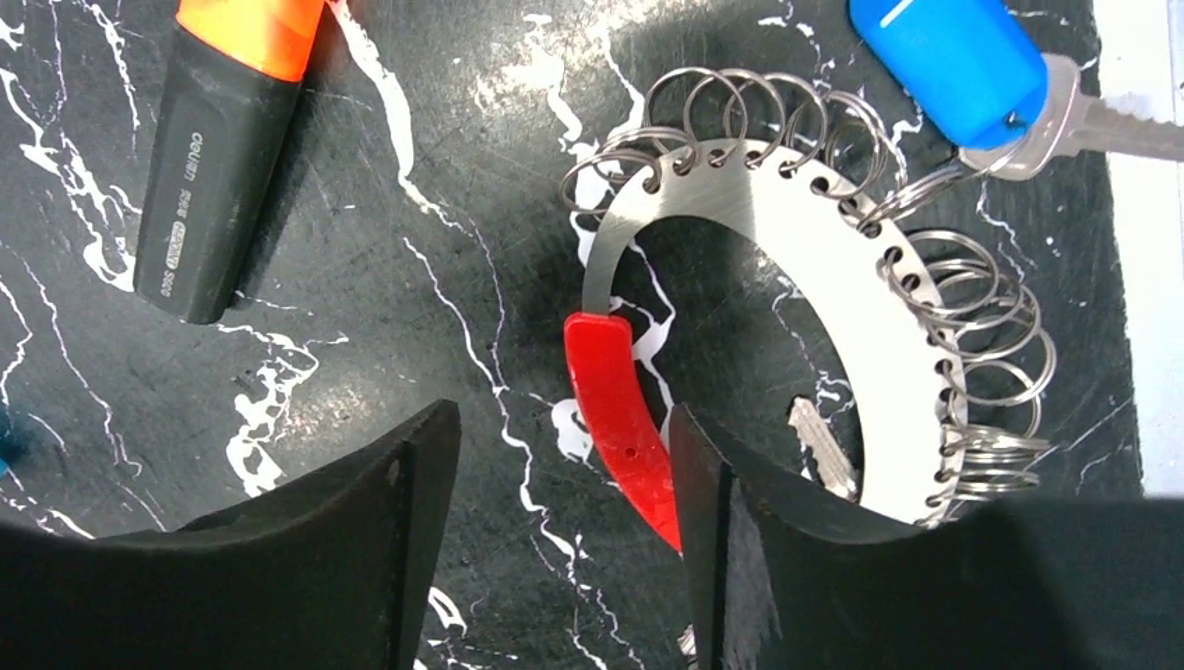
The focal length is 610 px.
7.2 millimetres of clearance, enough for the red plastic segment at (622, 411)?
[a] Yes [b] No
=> [b] No
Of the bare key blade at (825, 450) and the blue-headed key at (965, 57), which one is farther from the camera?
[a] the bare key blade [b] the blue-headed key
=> [a] the bare key blade
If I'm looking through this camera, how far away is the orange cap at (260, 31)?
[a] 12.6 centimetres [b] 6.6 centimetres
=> [a] 12.6 centimetres
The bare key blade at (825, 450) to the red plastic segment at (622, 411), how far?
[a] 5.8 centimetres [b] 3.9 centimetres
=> [a] 5.8 centimetres
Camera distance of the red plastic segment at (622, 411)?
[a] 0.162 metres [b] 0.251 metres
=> [a] 0.162 metres
